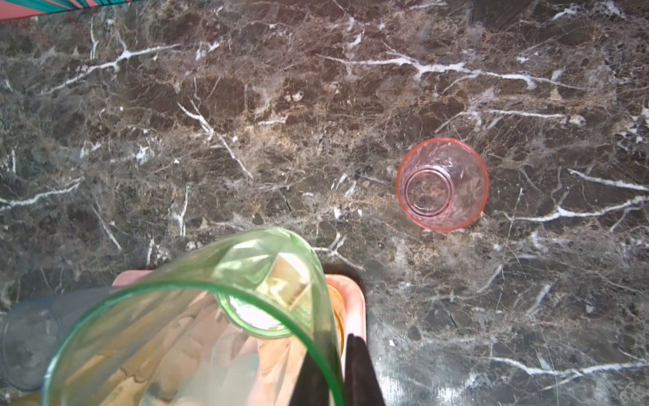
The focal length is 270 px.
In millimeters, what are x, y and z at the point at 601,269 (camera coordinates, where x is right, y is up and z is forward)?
(311, -70, 299)

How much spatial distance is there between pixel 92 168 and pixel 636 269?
752mm

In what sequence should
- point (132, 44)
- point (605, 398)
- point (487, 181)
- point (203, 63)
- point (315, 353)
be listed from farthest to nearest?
point (132, 44) > point (203, 63) > point (605, 398) > point (487, 181) > point (315, 353)

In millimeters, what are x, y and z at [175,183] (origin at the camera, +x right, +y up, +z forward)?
(-227, 29, 427)

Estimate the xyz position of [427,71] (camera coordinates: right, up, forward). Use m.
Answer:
(0.136, 0.161, 0.351)

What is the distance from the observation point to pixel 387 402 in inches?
13.53

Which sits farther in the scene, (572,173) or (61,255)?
(61,255)

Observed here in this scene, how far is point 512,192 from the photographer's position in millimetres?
323

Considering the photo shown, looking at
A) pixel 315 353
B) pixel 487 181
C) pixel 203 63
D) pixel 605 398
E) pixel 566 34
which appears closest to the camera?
pixel 315 353

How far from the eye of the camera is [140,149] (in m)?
0.443

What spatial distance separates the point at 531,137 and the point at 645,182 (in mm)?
123

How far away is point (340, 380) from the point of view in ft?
0.237

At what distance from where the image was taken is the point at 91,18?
0.478m

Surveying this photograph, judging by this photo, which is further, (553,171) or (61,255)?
(61,255)

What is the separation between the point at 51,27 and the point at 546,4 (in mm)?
778

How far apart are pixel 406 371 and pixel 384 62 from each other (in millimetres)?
372

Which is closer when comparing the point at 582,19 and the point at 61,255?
the point at 582,19

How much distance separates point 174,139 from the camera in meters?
0.431

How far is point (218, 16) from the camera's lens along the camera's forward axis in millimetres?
424

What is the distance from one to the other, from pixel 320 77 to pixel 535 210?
31.6 centimetres

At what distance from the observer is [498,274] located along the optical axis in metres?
0.322

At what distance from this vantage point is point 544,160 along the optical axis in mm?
316

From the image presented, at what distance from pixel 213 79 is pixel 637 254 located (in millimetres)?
578
